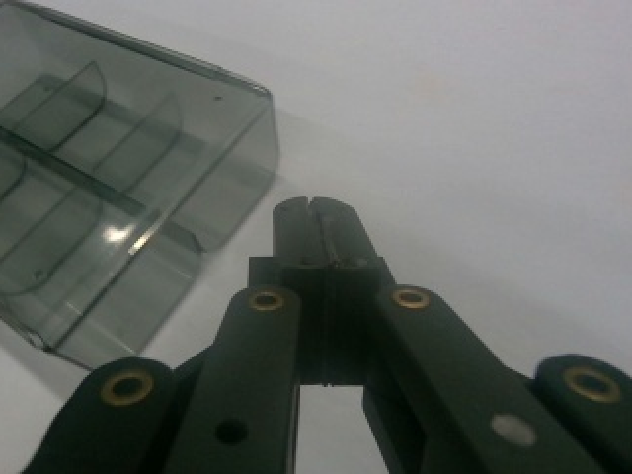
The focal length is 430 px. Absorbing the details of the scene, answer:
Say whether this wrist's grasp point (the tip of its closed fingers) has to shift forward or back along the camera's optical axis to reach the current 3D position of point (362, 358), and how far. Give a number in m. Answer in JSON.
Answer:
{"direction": "back", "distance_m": 0.030}

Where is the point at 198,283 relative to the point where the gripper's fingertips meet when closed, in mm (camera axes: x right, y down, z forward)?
(-50, 13, 68)

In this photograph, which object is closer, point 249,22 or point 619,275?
point 619,275

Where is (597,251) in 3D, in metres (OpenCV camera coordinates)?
(0.113, 0.006, 0.182)

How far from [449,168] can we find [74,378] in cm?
18.6

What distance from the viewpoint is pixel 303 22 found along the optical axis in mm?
275

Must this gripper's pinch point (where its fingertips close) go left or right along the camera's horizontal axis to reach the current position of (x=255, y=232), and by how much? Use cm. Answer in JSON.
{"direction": "left", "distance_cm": 2.7}

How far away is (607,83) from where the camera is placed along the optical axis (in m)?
0.23

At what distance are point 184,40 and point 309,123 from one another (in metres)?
0.12

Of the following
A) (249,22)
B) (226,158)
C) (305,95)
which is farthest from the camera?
(249,22)

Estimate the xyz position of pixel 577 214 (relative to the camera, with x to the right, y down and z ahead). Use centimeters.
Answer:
(11.1, -1.0, 19.2)

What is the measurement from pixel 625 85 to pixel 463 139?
0.294ft

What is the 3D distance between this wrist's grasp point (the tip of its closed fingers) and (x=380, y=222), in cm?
8.7

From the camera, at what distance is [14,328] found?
163 mm

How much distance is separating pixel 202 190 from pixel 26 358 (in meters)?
0.10

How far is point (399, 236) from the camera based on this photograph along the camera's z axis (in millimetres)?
190

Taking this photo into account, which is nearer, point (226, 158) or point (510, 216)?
point (510, 216)

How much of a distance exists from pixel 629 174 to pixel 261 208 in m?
0.16

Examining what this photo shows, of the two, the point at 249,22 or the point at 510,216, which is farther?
the point at 249,22

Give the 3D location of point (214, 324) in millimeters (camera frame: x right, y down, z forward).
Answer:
(-42, 36, 171)

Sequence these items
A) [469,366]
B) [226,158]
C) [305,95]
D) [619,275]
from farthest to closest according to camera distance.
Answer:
[305,95] > [226,158] > [619,275] > [469,366]

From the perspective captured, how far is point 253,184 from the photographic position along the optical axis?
0.683 feet

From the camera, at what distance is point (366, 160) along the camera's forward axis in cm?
21.3

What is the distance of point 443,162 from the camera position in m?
0.21

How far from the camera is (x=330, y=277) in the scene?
0.271 ft

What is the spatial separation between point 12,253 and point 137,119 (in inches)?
3.82

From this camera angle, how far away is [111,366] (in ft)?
0.19
